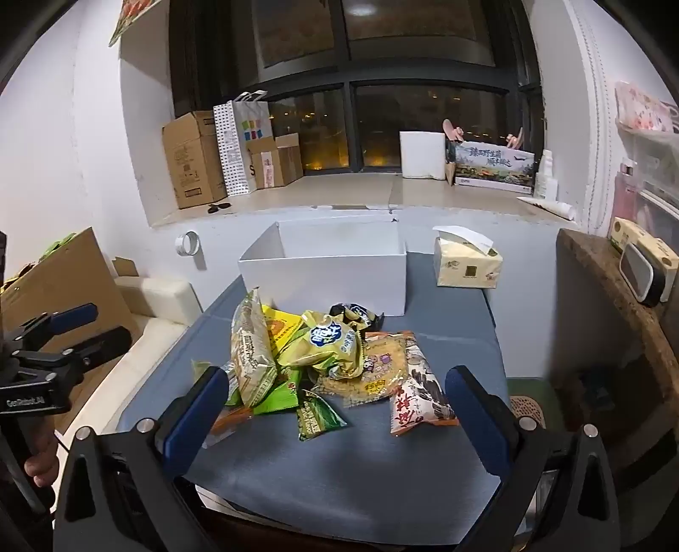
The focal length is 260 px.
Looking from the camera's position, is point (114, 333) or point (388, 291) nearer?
point (114, 333)

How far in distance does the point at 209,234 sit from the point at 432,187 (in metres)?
0.74

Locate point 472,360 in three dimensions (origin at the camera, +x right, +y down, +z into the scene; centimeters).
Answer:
(20.7, 10.0, 34.5)

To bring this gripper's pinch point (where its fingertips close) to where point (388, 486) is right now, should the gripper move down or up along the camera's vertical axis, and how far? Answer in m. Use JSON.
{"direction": "down", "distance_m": 0.169}

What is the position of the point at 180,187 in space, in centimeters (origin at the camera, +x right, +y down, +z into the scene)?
(-65.4, -45.4, 90.4)

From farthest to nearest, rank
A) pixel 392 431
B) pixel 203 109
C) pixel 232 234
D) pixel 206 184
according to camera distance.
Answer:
pixel 203 109, pixel 206 184, pixel 232 234, pixel 392 431

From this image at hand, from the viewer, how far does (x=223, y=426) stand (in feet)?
0.94

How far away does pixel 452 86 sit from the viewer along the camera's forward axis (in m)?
0.74

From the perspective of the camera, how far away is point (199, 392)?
0.257 ft

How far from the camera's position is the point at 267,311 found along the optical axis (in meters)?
0.46

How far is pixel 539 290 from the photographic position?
578 millimetres

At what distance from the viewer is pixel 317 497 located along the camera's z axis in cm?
21.6

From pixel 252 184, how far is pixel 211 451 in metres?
0.95

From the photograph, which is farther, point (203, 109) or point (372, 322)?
point (203, 109)

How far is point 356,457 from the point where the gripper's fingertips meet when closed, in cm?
19.6

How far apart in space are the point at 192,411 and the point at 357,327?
324 mm

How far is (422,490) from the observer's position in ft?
0.68

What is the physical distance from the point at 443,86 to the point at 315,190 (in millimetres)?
724

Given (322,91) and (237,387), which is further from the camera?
(322,91)

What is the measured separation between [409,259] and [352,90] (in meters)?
0.81

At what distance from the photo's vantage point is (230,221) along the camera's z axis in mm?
728

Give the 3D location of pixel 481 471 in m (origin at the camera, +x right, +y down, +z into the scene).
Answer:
(0.165, 0.200, 0.208)

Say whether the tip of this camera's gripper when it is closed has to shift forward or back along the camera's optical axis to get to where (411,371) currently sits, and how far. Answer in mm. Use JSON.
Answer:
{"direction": "forward", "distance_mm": 168}

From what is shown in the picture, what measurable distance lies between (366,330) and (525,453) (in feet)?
1.24

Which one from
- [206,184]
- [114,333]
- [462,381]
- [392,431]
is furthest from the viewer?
[206,184]

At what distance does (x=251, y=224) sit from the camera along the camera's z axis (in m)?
0.72

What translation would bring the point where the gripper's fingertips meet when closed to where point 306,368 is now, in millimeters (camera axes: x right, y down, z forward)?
(-36, 55, 182)
